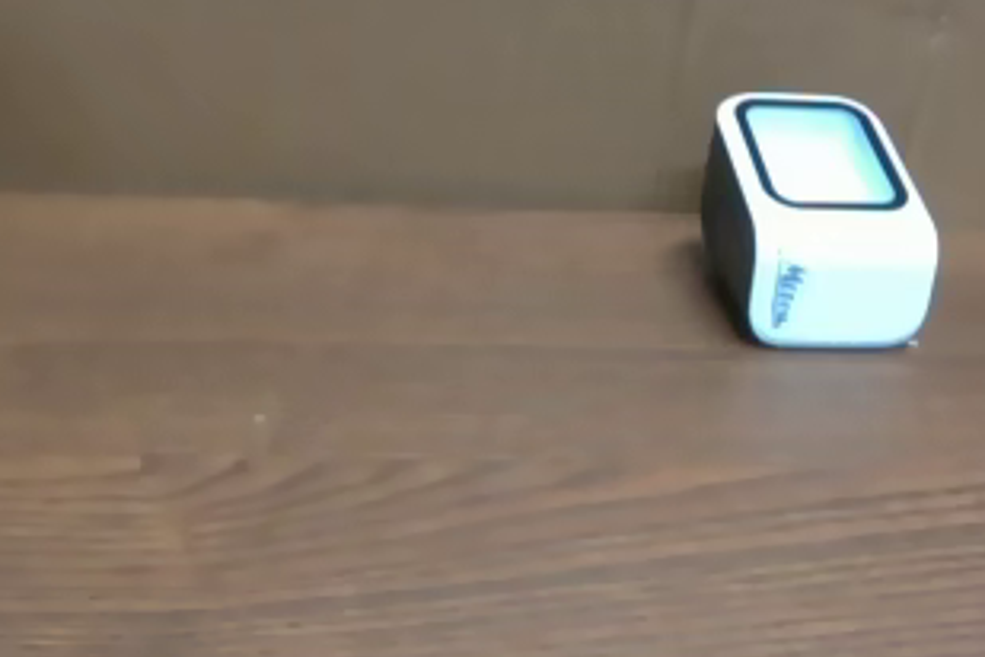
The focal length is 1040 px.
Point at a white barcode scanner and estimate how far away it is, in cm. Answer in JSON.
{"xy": [817, 228], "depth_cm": 47.5}
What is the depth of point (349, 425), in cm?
42.3
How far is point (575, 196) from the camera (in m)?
0.635
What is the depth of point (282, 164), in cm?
62.3
